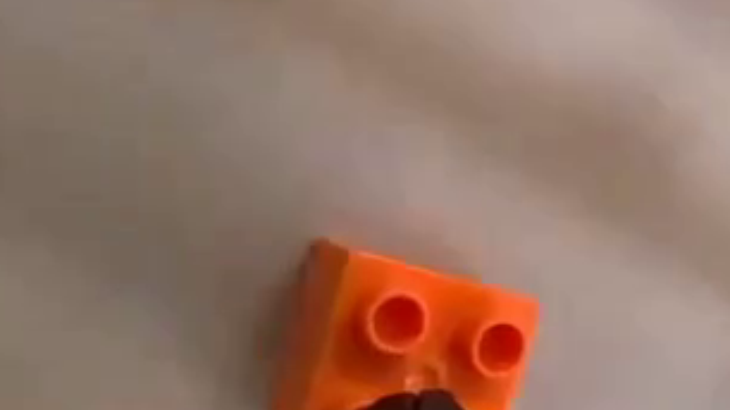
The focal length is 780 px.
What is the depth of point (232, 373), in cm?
12.1
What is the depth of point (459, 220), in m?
0.13
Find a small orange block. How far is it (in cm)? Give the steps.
Position in the image: (401, 330)
Edge pixels: (289, 345), (507, 405)
Size in pixels = √((507 - 289)² + (405 - 345)²) = 226 px
True size ≈ 3.6 cm
Distance = focal length · true size / size in pixels = 780 · 3.6 / 226 = 12.4 cm
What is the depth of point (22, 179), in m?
0.11
